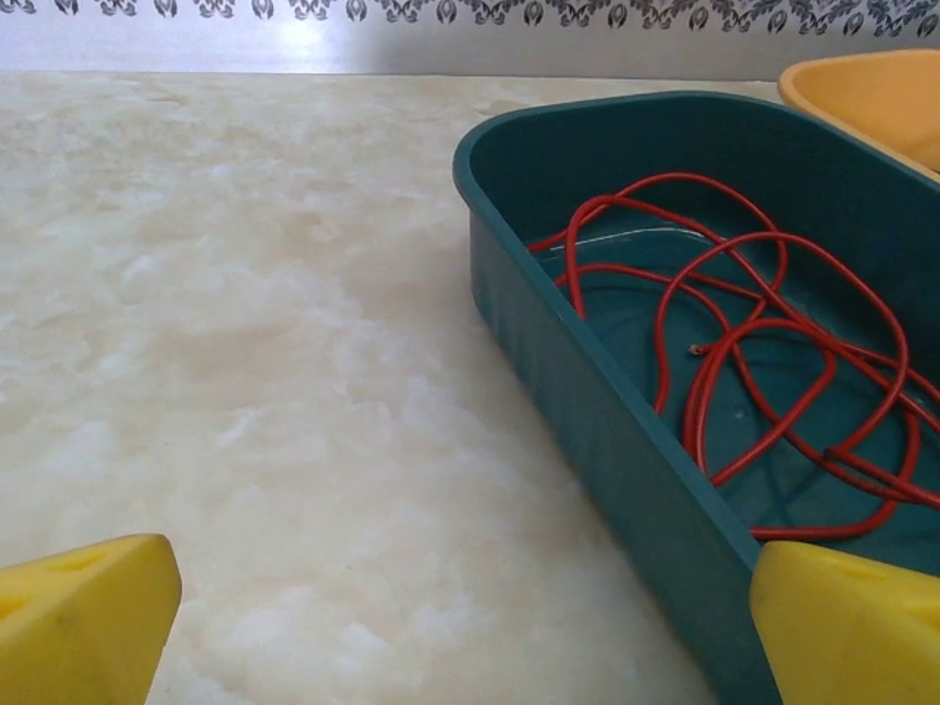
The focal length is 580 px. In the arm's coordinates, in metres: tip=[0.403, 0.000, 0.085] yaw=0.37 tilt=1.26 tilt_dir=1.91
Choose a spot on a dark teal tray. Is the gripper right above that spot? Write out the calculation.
Dark teal tray: pixel (530, 165)
Spot straight below the gripper: (441, 698)
Gap right in the picture ≈ 0.028 m
Gap up in the picture ≈ 0.178 m
Picture right, in the arm's axes = (cos(yaw), sin(yaw)) = (cos(0.37), sin(0.37)) = (0.932, 0.362)
Picture up, in the arm's axes = (-sin(yaw), cos(yaw)) = (-0.362, 0.932)
Move = gap right × picture right + gap up × picture up = 0.028 × (0.932, 0.362) + 0.178 × (-0.362, 0.932) = (-0.038, 0.176) m
Goal = tip + move = (0.403, 0.000) + (-0.038, 0.176) = (0.365, 0.176) m
Distance to move = √((-0.038)² + 0.176²) = 0.180 m
Lined up (within 0.02 m)? 0.180 ≥ 0.02, so no
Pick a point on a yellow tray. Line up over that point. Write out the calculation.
Yellow tray: pixel (879, 96)
Spot straight below the gripper: (441, 698)
Gap right in the picture ≈ 0.228 m
Gap up in the picture ≈ 0.281 m
Picture right, in the arm's axes = (cos(yaw), sin(yaw)) = (cos(0.37), sin(0.37)) = (0.932, 0.362)
Picture up, in the arm's axes = (-sin(yaw), cos(yaw)) = (-0.362, 0.932)
Move = gap right × picture right + gap up × picture up = 0.228 × (0.932, 0.362) + 0.281 × (-0.362, 0.932) = (0.111, 0.344) m
Goal = tip + move = (0.403, 0.000) + (0.111, 0.344) = (0.514, 0.344) m
Distance to move = √(0.111² + 0.344²) = 0.361 m
Lined up before moving (within 0.02 m)? 0.361 ≥ 0.02, so no
